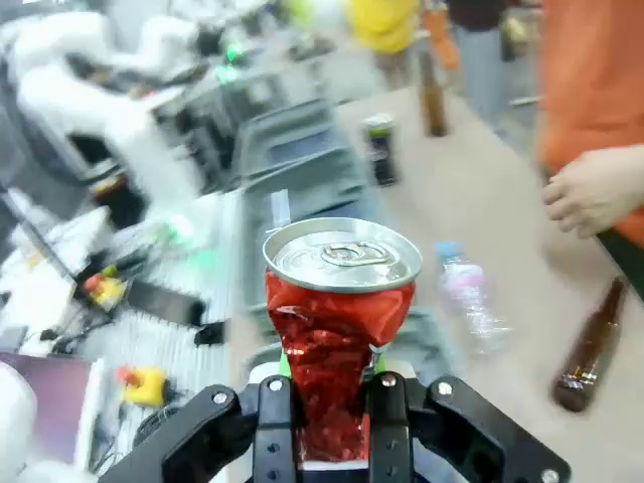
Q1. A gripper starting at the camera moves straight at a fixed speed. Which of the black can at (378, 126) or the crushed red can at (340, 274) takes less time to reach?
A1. the crushed red can

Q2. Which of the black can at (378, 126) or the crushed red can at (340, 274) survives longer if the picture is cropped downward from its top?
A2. the crushed red can

